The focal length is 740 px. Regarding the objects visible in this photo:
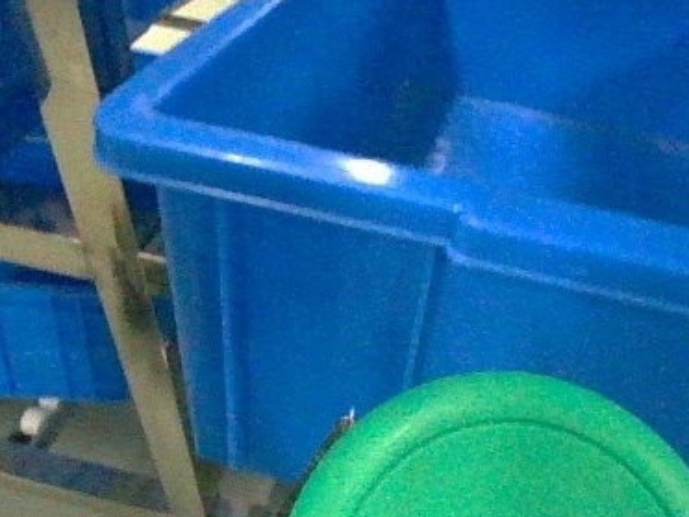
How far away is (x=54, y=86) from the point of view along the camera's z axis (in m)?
0.382

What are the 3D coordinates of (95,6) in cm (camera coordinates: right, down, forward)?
(-11.9, -12.1, 36.7)

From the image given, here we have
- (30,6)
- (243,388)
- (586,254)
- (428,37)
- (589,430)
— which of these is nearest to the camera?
(589,430)

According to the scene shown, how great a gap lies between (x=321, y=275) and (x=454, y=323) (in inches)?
1.76

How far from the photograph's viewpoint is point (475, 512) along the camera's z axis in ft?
0.220

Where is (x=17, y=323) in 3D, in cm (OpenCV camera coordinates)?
(-34.3, 6.9, 79.9)

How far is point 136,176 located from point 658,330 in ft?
0.524

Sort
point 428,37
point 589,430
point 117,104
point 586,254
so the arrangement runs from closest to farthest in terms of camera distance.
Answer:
1. point 589,430
2. point 586,254
3. point 117,104
4. point 428,37

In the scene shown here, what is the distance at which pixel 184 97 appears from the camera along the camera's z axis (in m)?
0.253

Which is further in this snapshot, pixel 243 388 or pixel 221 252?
pixel 243 388

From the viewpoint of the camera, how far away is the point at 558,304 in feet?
0.695

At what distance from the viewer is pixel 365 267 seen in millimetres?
228

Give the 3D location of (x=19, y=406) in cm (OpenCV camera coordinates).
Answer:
(-38.4, 17.6, 89.7)

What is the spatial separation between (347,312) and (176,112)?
3.42 inches

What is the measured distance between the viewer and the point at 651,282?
0.622 feet

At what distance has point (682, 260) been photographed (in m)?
0.189

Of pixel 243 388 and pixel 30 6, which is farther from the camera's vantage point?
pixel 30 6

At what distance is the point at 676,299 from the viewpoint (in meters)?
0.190

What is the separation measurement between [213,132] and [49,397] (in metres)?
0.737

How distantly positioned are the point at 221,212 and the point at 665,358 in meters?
0.141

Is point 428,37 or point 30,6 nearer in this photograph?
point 30,6

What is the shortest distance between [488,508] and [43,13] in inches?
13.71

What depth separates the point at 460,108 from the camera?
657 mm
